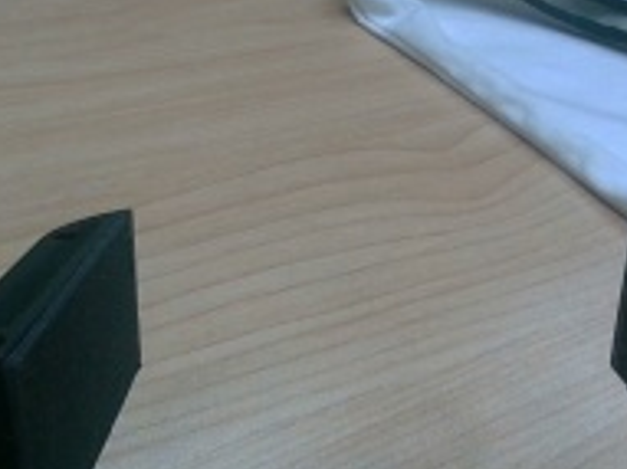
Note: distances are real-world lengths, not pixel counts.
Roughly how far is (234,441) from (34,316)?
0.082 metres

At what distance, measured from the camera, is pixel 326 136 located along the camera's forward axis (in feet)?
0.749

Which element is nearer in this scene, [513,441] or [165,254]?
[513,441]

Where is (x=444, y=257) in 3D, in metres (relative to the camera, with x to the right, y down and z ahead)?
(0.034, 0.006, 0.185)

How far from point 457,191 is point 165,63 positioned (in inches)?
4.97

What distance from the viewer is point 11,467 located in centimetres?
6.7

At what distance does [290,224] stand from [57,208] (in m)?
0.067

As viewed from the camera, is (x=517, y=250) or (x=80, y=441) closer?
(x=80, y=441)

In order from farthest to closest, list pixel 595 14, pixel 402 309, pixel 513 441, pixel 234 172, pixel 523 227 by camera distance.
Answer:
pixel 595 14, pixel 234 172, pixel 523 227, pixel 402 309, pixel 513 441

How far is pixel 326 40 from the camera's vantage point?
0.279 metres

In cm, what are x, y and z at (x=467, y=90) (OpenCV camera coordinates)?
(5.3, -5.0, 24.4)

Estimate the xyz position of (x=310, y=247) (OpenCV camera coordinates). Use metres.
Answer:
(-0.001, 0.003, 0.188)

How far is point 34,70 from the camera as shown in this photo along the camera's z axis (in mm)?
263

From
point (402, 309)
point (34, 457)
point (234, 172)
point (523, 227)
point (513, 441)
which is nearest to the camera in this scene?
point (34, 457)

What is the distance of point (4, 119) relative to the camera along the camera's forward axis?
0.779 feet

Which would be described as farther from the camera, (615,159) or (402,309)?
(615,159)

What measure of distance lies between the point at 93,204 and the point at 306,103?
82mm

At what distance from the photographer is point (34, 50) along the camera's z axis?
27.5 cm

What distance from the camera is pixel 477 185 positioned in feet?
0.682

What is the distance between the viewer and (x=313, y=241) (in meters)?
0.191

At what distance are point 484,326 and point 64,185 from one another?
0.415 ft

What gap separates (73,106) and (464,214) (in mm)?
139

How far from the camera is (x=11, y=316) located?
0.071 meters
